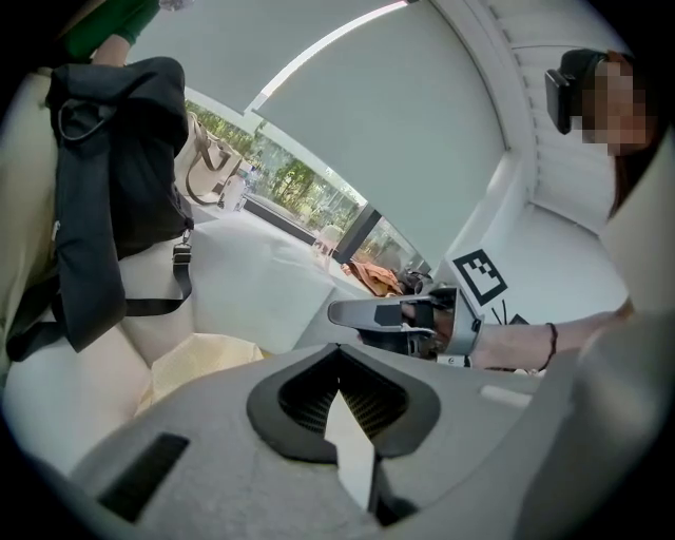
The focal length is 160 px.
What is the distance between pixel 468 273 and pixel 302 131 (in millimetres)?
799

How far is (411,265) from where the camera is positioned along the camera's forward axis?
1650mm

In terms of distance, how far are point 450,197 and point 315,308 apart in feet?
4.39

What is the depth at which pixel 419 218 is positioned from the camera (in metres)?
1.05

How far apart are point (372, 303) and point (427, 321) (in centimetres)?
5.9

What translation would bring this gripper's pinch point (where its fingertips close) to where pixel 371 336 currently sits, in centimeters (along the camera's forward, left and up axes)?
(4.8, -2.8, -2.2)

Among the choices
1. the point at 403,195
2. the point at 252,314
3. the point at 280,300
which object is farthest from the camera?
the point at 403,195

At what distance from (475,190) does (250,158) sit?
1.90 m

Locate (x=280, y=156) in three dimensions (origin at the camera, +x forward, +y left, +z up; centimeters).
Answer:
(88.9, 37.8, 71.1)

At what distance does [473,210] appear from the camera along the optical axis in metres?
1.28

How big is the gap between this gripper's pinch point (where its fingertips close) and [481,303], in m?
0.12

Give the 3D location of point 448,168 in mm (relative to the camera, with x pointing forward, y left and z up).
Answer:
(935, -823, 724)

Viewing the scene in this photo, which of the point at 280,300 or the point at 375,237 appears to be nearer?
the point at 280,300

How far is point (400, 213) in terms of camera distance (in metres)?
0.97

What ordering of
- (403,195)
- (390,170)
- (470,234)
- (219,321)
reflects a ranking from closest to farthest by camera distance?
(219,321)
(390,170)
(403,195)
(470,234)

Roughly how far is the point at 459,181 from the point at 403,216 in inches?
26.46

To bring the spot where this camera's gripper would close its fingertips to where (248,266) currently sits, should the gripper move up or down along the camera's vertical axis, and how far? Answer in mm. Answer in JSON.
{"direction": "up", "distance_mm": 51}

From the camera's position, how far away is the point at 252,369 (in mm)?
66

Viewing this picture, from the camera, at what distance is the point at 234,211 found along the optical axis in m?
0.60

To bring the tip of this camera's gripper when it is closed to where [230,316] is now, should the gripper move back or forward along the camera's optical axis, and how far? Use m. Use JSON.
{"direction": "forward", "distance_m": 0.244}

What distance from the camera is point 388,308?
0.15 m

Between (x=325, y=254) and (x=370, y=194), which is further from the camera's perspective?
(x=370, y=194)

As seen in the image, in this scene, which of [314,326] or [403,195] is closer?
[314,326]

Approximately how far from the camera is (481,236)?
3.925ft

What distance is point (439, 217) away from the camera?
113.1cm

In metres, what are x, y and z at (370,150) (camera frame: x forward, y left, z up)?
(0.713, -0.169, 0.598)

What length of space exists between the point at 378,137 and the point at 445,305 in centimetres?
90.4
